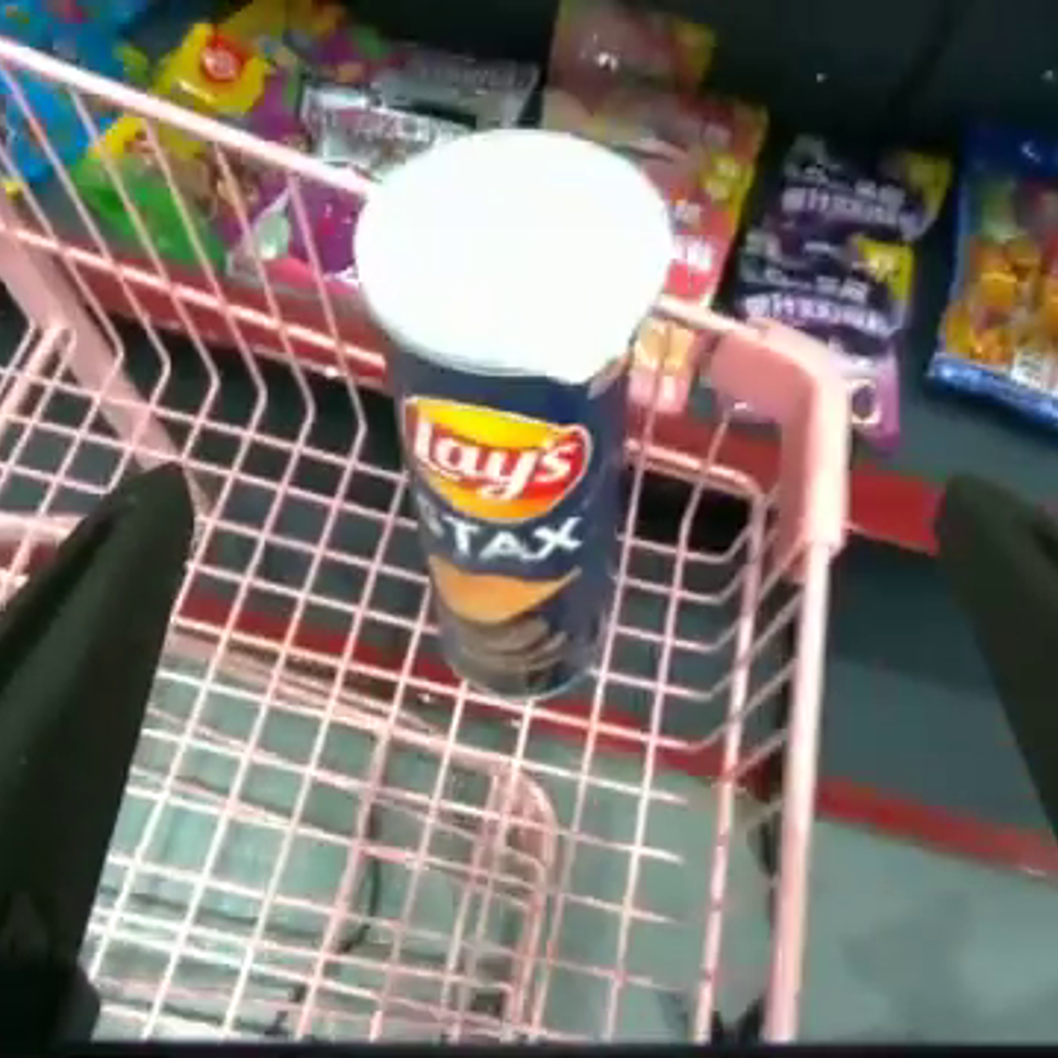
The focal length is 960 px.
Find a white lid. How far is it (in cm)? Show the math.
Position in the image: (515, 251)
Edge pixels: (356, 228), (665, 272)
Span in the image = sqrt((665 - 356)^2 + (272 - 228)^2) = 312 px
True span ≈ 7.0 cm
Distance = focal length * true span / span in the image = 960 * 7.0 / 312 = 21.5 cm
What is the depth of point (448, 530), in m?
0.270
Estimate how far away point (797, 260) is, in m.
0.614
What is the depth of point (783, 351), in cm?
31.1
